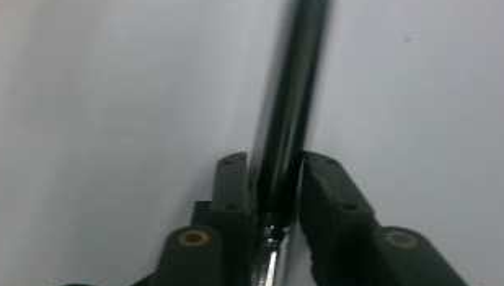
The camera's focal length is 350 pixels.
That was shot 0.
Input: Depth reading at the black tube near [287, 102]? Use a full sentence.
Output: Relative to the camera, the black tube near [287, 102] sits at a depth of 10.1 centimeters.
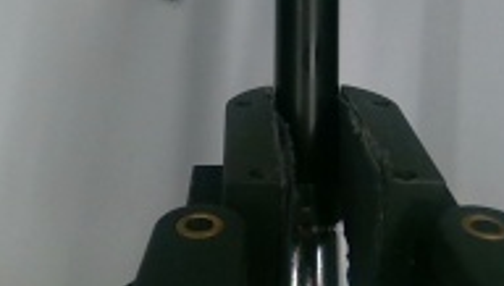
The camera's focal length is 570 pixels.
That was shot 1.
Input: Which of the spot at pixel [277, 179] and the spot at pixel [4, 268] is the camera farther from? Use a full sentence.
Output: Comparing how far the spot at pixel [277, 179] and the spot at pixel [4, 268] are from the camera, the farther is the spot at pixel [4, 268].
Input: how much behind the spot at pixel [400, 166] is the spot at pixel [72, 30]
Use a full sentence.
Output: Subtracting the depth of the spot at pixel [400, 166] from that of the spot at pixel [72, 30] gives 14.0 centimeters.
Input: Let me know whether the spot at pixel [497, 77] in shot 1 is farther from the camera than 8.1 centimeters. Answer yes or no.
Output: Yes
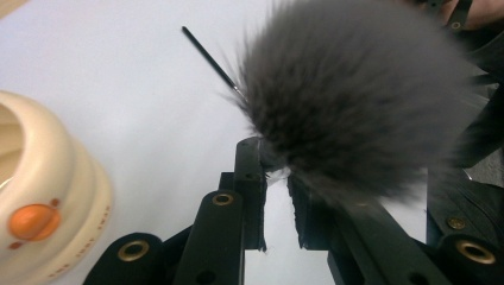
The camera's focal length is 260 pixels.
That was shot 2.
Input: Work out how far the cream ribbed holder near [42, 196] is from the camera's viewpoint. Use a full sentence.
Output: Relative to the camera, the cream ribbed holder near [42, 196] sits at a depth of 12.1 centimeters.
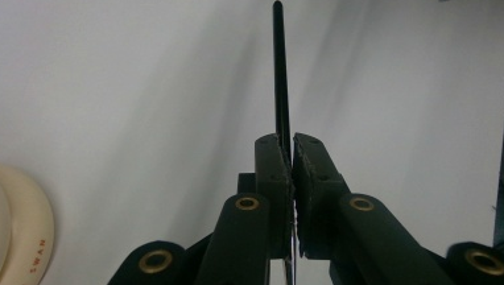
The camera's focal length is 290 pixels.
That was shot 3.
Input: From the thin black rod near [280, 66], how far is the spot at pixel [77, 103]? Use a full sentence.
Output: As the crow flies, the thin black rod near [280, 66] to the spot at pixel [77, 103] is 17.0 centimeters.
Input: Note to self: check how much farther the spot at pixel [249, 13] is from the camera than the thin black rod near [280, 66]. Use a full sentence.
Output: Along the depth axis, the spot at pixel [249, 13] lies beyond the thin black rod near [280, 66] by 11.2 centimeters.
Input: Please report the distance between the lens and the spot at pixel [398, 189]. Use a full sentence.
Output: Measured from the camera, the spot at pixel [398, 189] is 18.8 centimeters away.
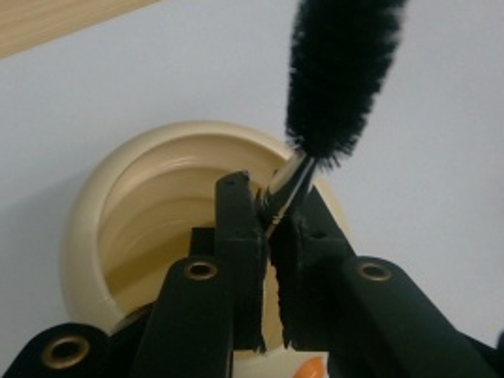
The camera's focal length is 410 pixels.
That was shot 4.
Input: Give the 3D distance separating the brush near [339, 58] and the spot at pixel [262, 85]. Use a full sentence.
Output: From the brush near [339, 58] to the spot at pixel [262, 85] it is 23.6 centimeters.
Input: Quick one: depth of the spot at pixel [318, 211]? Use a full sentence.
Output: Measured from the camera, the spot at pixel [318, 211] is 9.8 centimeters away.
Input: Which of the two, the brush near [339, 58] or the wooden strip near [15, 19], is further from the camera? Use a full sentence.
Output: Seen from the camera, of the brush near [339, 58] and the wooden strip near [15, 19] the further one is the wooden strip.
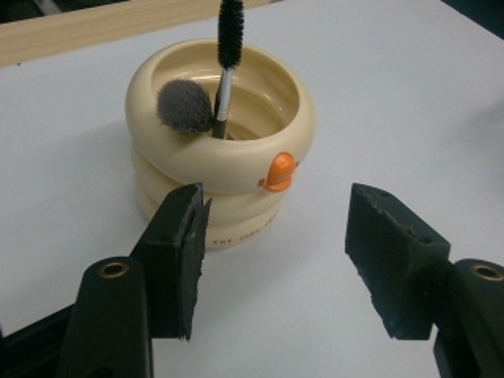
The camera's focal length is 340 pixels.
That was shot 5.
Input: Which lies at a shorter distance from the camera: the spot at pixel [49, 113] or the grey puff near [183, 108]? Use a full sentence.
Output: From the camera's viewpoint, the closer of the spot at pixel [49, 113] and the grey puff near [183, 108] is the grey puff near [183, 108].
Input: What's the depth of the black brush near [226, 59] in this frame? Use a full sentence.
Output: The distance from the camera to the black brush near [226, 59] is 10.9 centimeters.
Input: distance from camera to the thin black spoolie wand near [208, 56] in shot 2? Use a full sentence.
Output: The thin black spoolie wand near [208, 56] in shot 2 appears at a camera distance of 30.5 centimeters.
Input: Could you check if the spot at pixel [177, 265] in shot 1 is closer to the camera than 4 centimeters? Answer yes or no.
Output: No
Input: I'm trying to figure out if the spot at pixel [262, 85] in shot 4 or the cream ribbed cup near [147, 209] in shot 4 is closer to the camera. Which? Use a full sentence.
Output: Comparing how far the spot at pixel [262, 85] in shot 4 and the cream ribbed cup near [147, 209] in shot 4 are from the camera, the nearer is the cream ribbed cup near [147, 209] in shot 4.
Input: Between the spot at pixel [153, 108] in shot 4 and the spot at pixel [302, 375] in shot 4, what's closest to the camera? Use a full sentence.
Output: Of the two, the spot at pixel [153, 108] in shot 4 and the spot at pixel [302, 375] in shot 4, the one nearest the camera is the spot at pixel [302, 375] in shot 4.
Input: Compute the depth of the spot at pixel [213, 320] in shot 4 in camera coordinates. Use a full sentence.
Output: The image puts the spot at pixel [213, 320] in shot 4 at a depth of 6.3 centimeters.
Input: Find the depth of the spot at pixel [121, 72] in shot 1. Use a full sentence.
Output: From the look of it, the spot at pixel [121, 72] in shot 1 is 20.9 centimeters from the camera.
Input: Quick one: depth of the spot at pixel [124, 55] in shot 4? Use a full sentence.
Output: The spot at pixel [124, 55] in shot 4 appears at a camera distance of 27.7 centimeters.
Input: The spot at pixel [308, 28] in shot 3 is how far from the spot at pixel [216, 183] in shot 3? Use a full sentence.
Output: The segment joining the spot at pixel [216, 183] in shot 3 and the spot at pixel [308, 28] in shot 3 has a length of 14.4 centimeters.
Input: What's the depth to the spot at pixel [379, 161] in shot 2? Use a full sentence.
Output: Along the camera's viewing axis, the spot at pixel [379, 161] in shot 2 is 6.2 centimeters out.
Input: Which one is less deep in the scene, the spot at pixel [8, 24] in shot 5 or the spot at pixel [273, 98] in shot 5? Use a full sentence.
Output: Between the spot at pixel [273, 98] in shot 5 and the spot at pixel [8, 24] in shot 5, the nearer to the camera turns out to be the spot at pixel [273, 98] in shot 5.
